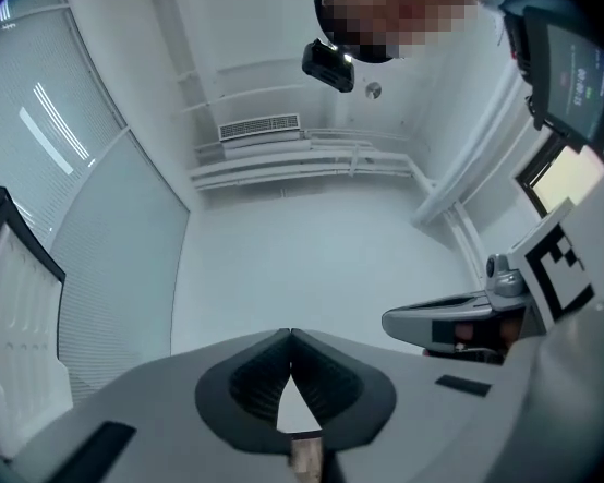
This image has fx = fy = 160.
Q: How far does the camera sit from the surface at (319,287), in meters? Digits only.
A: 1.586
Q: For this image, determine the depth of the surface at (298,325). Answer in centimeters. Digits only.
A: 141.0
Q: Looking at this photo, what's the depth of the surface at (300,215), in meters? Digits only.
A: 1.998
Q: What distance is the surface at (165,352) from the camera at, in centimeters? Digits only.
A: 91.8
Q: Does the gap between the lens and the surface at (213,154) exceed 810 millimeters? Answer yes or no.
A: yes
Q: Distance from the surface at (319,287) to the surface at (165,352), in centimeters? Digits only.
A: 151.1
